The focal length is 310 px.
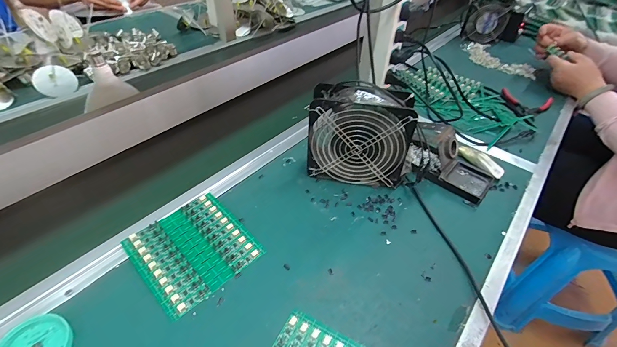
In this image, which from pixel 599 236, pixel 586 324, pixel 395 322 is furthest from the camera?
pixel 586 324

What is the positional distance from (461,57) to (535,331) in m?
1.02

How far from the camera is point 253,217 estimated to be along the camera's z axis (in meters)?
0.46

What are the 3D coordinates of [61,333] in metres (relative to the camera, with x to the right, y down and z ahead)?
(-0.267, 0.173, 0.335)

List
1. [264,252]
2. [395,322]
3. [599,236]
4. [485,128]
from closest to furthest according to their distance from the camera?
[395,322], [264,252], [485,128], [599,236]

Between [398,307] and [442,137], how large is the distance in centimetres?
26.9

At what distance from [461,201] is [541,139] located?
0.27 metres

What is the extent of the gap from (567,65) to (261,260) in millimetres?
837

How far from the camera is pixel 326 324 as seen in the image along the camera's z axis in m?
0.36

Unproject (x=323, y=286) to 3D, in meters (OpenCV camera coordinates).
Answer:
(0.018, 0.141, 0.388)

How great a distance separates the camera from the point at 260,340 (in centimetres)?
34.2

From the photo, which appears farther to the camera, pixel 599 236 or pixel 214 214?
pixel 599 236

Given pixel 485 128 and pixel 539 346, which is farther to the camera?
pixel 539 346

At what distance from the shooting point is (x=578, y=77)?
28.97 inches

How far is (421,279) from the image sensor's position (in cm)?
39.9

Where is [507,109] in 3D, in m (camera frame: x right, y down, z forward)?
(0.447, -0.143, 0.697)

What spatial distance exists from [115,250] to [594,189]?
3.472ft

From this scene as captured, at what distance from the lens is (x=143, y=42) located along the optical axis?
0.84 meters

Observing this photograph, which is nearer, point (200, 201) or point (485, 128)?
point (200, 201)

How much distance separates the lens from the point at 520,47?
97.6 cm

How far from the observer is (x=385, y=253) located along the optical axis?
42.4cm

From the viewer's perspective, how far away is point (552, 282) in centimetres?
96.7

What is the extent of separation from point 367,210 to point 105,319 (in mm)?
361
